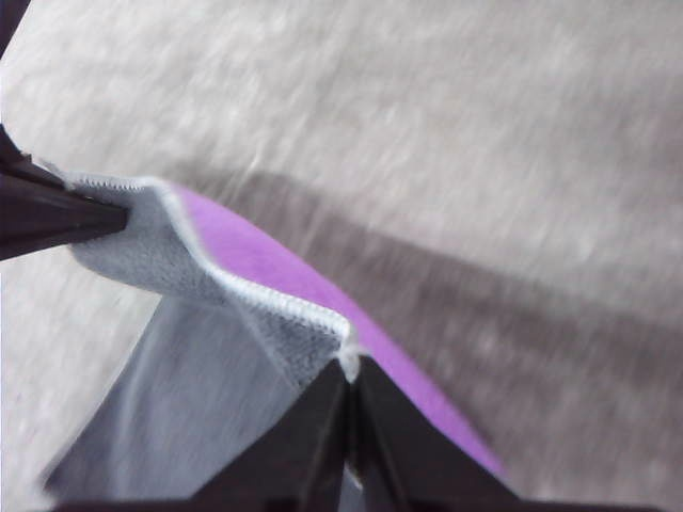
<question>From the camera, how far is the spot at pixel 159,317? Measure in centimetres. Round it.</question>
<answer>28 cm</answer>
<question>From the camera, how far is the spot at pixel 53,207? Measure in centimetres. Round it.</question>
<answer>16 cm</answer>
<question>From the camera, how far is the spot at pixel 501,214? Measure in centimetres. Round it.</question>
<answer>18 cm</answer>
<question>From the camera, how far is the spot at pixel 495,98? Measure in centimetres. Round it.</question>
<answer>20 cm</answer>
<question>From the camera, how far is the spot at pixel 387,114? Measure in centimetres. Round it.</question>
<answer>23 cm</answer>
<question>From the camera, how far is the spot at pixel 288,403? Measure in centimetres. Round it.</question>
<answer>21 cm</answer>
